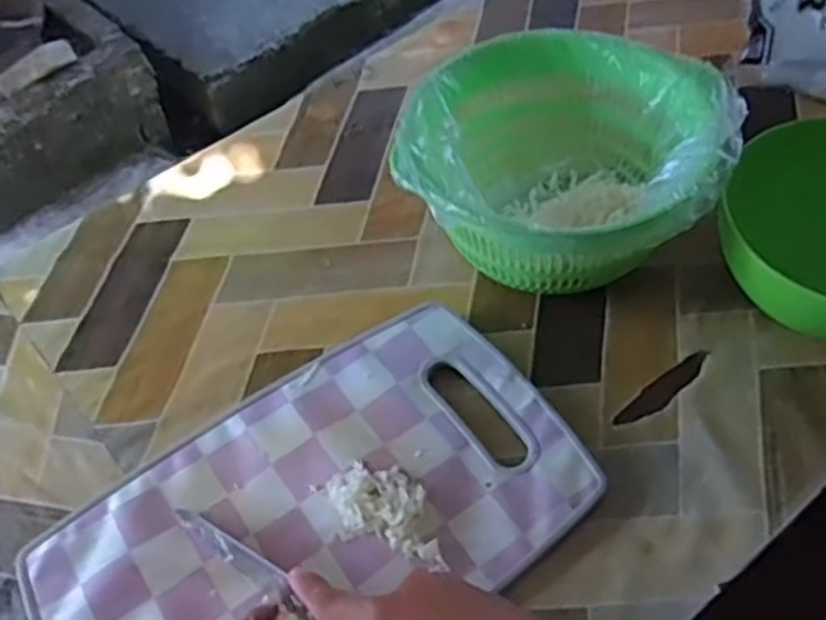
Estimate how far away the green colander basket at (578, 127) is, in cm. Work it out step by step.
Endpoints: (389, 151), (742, 151)
Real span ≈ 27.4 cm
Span in pixels = 742 − 389 = 353 px
Focal length ≈ 800 px
Distance = focal length × real span / span in pixels = 800 × 27.4 / 353 = 62.1 cm
